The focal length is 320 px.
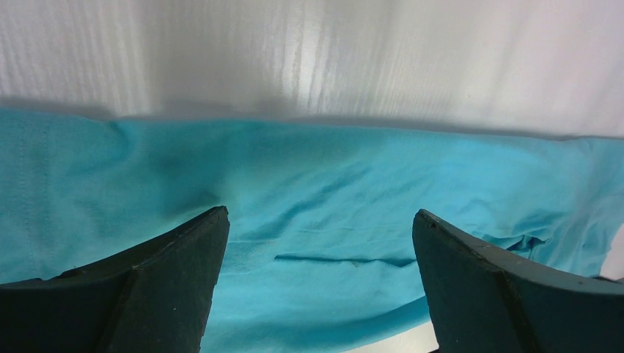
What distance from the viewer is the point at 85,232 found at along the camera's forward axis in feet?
0.445

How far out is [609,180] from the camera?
1.117 ft

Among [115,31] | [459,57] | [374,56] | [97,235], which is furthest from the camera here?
[459,57]

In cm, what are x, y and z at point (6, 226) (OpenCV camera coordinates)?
(-12.0, 1.9, 12.1)

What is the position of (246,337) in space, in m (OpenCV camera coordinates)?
(-0.048, 0.109, 0.213)

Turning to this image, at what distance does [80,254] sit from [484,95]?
24.1cm

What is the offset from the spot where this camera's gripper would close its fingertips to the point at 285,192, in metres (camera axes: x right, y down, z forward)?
(-0.017, -0.011, 0.025)

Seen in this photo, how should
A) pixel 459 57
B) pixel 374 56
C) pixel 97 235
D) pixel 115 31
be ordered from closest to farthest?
pixel 115 31, pixel 97 235, pixel 374 56, pixel 459 57

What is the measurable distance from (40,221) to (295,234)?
0.120m

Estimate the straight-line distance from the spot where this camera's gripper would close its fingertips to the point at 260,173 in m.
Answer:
0.038

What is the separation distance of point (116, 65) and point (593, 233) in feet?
1.681

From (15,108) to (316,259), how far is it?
0.169 m

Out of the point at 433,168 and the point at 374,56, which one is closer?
the point at 374,56

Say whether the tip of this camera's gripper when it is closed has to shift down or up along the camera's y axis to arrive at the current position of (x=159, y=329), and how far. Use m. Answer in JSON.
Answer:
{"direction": "down", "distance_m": 0.024}

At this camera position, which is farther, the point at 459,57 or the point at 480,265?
the point at 459,57

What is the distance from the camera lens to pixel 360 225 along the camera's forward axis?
8.44 inches

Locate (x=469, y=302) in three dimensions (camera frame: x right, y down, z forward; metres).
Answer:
(0.045, 0.037, 0.093)

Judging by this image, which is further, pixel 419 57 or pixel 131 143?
pixel 419 57

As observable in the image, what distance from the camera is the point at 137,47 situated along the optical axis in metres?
0.120

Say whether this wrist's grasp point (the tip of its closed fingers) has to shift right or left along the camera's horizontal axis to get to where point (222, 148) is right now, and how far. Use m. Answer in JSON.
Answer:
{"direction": "left", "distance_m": 0.044}

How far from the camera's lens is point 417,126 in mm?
196

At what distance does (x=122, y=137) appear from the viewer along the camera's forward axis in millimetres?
128

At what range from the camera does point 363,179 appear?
7.64 inches

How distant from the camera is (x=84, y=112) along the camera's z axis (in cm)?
12.3

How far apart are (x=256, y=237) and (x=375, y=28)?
12.7 cm

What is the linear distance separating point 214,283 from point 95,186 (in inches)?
2.52

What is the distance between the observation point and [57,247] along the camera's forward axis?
133mm
